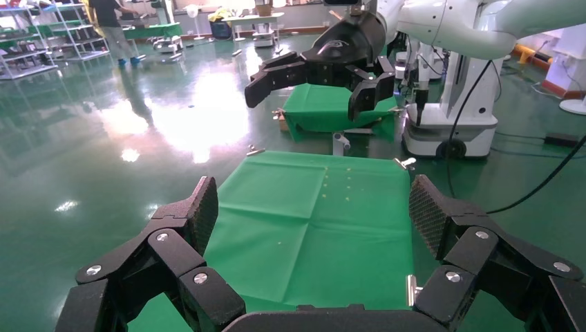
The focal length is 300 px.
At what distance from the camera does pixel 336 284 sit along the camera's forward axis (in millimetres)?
669

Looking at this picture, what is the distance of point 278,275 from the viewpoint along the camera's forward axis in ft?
2.259

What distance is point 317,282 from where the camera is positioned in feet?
2.209

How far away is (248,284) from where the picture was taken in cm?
66.5

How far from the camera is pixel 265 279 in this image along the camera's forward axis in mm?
680

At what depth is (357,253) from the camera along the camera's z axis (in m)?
0.747

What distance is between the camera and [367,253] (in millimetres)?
747

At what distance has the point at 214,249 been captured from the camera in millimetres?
753
